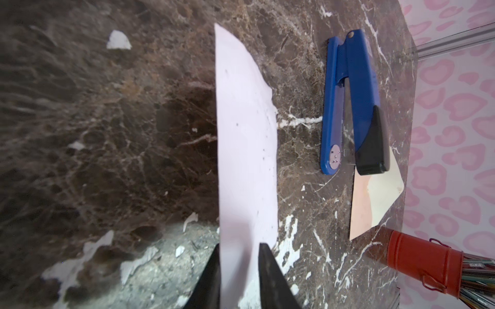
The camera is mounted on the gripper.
Q1. teleop check: sideways distance from claw to the peach envelope at <375, 197>, in millimetres? A rough figure will do. Leave out the unit. Positive means right.
A1. 264

Q2. Would the gripper still be short of the peach envelope at <375, 197> after advancing 90 mm in the direction it points? True or false?
A2. True.

